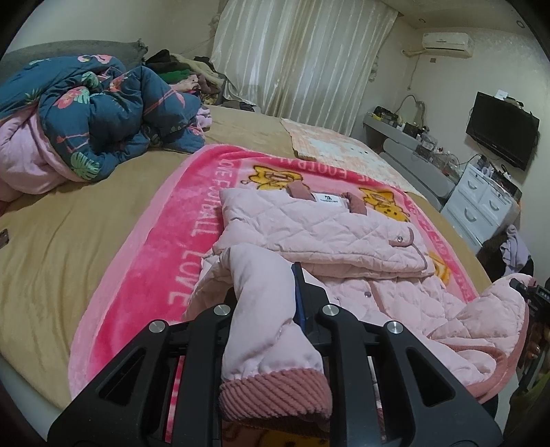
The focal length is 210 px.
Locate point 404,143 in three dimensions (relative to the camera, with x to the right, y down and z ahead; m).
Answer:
(1.458, -0.853, 1.958)

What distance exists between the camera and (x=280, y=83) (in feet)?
7.40

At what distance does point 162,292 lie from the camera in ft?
0.89

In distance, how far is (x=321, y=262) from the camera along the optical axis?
324 mm

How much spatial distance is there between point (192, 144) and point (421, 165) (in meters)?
1.95

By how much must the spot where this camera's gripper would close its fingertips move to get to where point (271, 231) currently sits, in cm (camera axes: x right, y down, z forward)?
(-0.5, -1.3, 21.6)

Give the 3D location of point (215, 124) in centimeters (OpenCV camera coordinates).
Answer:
(-34.1, -53.9, 109.1)

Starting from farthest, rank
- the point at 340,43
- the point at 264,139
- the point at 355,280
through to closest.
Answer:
the point at 340,43 → the point at 264,139 → the point at 355,280

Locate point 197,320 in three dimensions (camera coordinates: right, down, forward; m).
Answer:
(-0.030, 0.040, 0.073)

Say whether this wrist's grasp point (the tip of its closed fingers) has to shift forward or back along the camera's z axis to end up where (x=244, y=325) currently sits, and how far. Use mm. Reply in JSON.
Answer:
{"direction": "back", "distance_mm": 61}

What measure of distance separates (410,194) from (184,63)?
2.20 m

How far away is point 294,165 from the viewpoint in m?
0.73

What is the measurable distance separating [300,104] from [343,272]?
8.740ft

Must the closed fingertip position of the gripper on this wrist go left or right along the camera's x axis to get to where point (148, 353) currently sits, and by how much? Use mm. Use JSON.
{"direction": "left", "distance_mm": 42}

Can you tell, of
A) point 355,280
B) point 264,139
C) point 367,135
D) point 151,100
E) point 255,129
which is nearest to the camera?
point 355,280

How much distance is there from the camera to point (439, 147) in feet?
5.62

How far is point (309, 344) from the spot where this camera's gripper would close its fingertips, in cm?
6.9

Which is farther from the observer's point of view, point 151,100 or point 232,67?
point 232,67

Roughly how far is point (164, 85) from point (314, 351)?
830 mm

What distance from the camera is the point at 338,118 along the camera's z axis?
8.552 feet

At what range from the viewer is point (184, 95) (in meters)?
0.73

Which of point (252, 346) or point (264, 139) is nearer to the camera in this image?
point (252, 346)

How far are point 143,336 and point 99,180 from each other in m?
0.63

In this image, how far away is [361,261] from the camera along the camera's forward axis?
338mm

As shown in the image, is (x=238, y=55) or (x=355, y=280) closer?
(x=355, y=280)

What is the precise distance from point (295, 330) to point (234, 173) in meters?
0.59

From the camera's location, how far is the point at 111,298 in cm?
22.9
